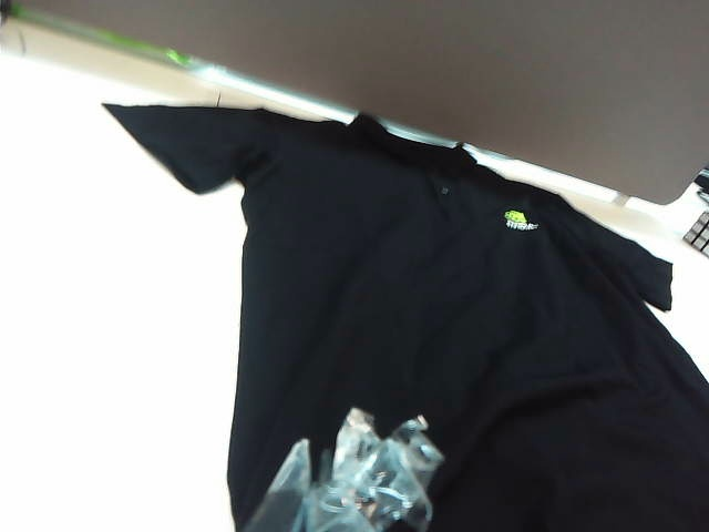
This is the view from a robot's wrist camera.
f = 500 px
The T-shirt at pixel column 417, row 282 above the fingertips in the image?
yes
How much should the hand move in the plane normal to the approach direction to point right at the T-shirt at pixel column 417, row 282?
right: 5.3 cm, then down: 14.4 cm
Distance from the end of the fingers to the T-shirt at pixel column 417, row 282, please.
34.8 cm
